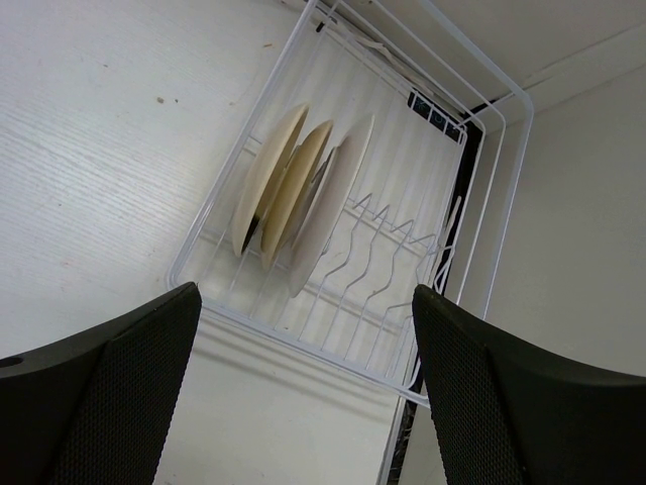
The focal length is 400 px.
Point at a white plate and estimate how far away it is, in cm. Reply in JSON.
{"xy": [315, 234], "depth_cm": 29.8}
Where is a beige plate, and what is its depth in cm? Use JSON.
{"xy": [293, 191], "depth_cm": 30.0}
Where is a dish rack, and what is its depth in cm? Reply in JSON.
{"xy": [348, 318], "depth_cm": 47.4}
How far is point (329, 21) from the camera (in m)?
0.50
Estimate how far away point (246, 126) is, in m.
0.44
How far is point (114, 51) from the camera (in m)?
0.38
